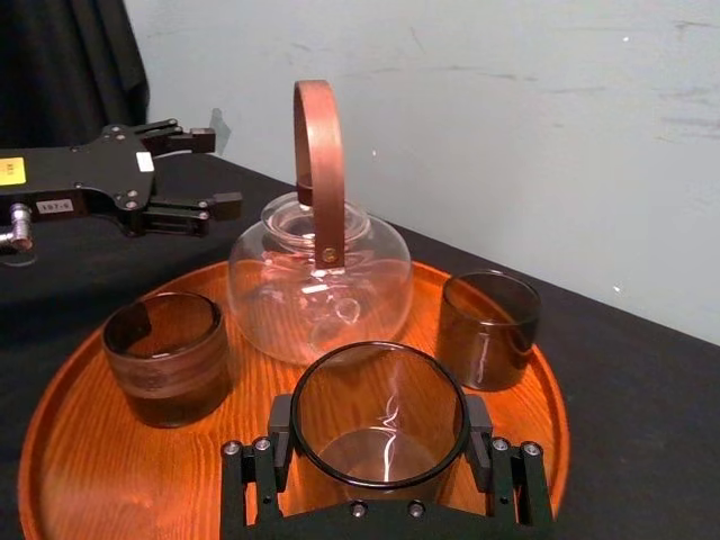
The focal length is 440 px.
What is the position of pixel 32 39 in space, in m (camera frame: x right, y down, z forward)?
(-0.577, -0.415, 0.769)

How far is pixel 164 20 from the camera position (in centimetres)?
73.0

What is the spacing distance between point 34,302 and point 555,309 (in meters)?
0.461

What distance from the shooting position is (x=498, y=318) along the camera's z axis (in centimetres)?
32.1

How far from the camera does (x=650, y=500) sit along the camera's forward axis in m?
0.237

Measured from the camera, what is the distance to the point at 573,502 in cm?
23.6

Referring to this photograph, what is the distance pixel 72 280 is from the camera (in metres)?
0.423

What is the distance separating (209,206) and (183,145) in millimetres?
85

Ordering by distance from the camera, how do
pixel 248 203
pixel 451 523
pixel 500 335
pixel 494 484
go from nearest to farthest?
pixel 451 523 < pixel 494 484 < pixel 500 335 < pixel 248 203

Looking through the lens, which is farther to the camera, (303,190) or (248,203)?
(248,203)

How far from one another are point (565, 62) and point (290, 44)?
344 millimetres

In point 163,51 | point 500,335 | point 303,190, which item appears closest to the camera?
point 500,335

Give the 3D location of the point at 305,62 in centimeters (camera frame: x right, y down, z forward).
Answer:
(-7.1, -26.8, 55.0)

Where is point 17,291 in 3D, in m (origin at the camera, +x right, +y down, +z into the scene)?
(-0.319, 0.014, 0.405)

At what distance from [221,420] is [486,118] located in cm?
34.7

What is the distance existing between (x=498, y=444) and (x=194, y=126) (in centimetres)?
79.9

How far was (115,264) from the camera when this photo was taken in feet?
1.471

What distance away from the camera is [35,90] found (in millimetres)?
819

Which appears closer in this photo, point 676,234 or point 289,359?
point 289,359

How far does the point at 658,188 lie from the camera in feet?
1.129

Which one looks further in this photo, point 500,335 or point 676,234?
point 676,234

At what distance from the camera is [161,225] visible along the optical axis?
0.941 feet

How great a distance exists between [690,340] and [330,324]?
0.290 m
